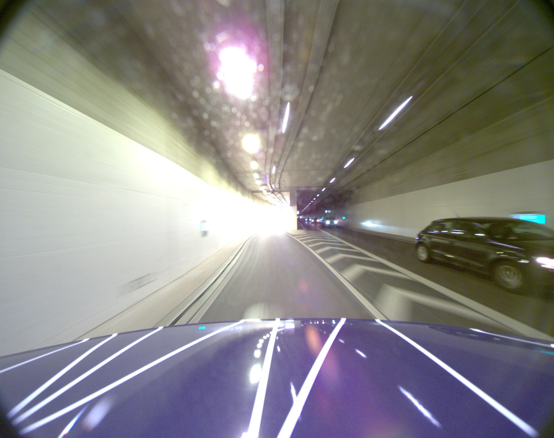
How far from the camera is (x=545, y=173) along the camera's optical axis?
587cm

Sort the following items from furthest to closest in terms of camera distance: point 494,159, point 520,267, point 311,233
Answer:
1. point 311,233
2. point 494,159
3. point 520,267

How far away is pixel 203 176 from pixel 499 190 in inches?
435

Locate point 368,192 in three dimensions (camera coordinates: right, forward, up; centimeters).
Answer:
(954, 2063, 304)

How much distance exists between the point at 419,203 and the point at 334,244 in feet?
18.7

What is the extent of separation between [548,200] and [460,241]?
283cm

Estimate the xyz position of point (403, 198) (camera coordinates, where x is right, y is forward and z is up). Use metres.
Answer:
(8.81, 13.71, 1.58)

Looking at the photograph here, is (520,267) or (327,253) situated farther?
(327,253)

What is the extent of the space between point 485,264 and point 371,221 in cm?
1610

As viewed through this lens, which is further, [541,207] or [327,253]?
[327,253]

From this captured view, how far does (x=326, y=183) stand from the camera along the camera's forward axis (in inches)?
697

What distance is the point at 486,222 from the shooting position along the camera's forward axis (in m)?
7.70

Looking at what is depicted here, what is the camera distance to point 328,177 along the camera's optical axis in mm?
15743

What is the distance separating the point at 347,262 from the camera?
7.86 metres

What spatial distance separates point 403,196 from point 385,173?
204cm

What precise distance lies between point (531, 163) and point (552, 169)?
0.62 m

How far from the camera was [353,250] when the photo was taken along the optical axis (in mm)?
10287

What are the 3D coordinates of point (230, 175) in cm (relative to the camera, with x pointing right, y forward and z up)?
(-338, 1380, 324)

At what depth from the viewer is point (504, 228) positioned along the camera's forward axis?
276 inches

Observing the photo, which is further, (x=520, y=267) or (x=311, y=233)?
(x=311, y=233)

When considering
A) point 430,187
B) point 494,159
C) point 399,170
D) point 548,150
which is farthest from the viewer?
point 399,170

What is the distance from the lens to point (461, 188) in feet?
29.0

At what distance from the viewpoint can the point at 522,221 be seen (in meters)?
6.49
